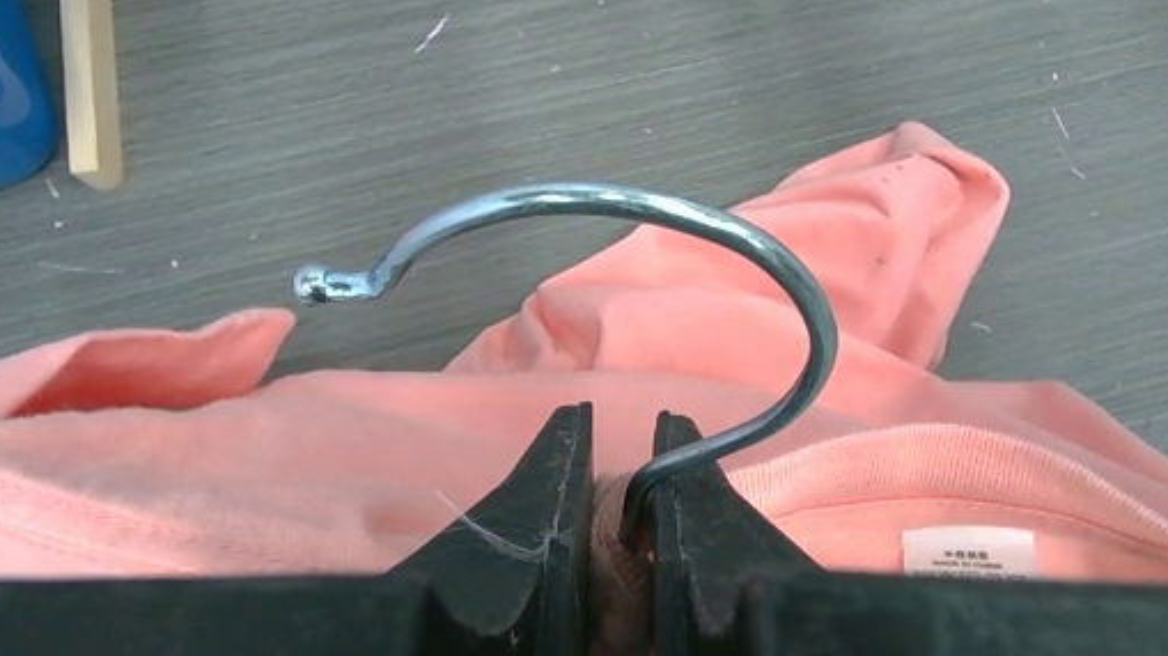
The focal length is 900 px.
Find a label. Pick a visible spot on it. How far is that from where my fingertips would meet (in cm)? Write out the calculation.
Where the fingertips would meet: pixel (614, 432), depth ≈ 14.9 cm
Label: pixel (967, 549), depth ≈ 17.0 cm
Ahead = object depth - fingertip depth = 17.0 - 14.9 = 2.1 cm
Right of the fingertips ≈ 6.6 cm
Down from the fingertips ≈ 2.5 cm
Total distance = sqrt(ahead^2 + right^2 + down^2) = sqrt(2.1^2 + 6.6^2 + 2.5^2) = 7.4 cm
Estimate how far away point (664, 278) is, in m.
0.41
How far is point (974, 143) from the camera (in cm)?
44.0
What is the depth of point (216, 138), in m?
0.41
